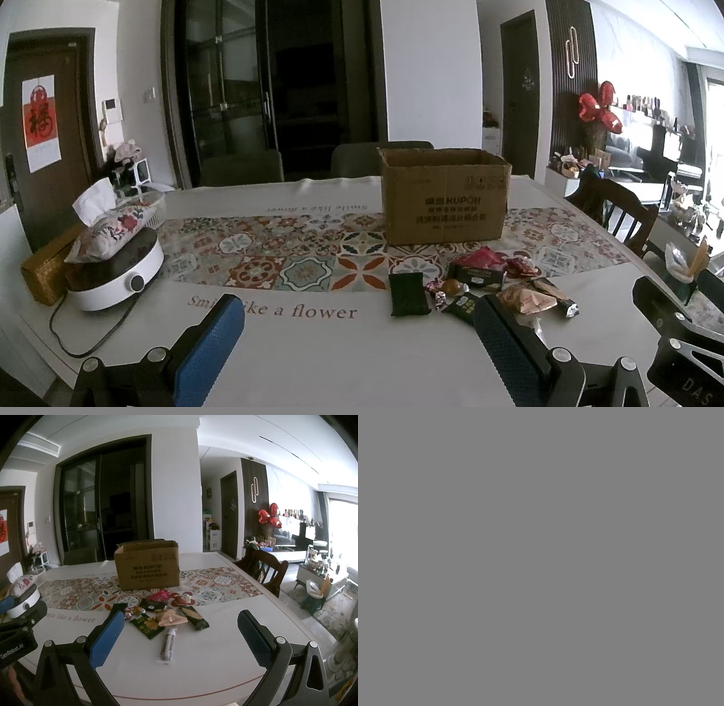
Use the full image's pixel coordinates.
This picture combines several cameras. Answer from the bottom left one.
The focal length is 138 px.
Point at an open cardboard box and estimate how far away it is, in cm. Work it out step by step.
Position in the image: (147, 567)
Opposite edges: (115, 566), (179, 562)
Size in pixels = √((179 - 115)² + (566 - 562)²) = 64 px
True size ≈ 22.8 cm
Depth = focal length · true size / size in pixels = 138 · 22.8 / 64 = 49.2 cm
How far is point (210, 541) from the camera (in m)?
3.77
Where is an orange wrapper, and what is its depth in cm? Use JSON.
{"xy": [172, 618], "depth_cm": 30.4}
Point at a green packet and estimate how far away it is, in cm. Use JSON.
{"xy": [146, 625], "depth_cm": 31.5}
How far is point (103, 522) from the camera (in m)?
1.59
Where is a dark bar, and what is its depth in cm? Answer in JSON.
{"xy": [195, 617], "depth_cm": 33.1}
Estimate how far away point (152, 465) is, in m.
1.29
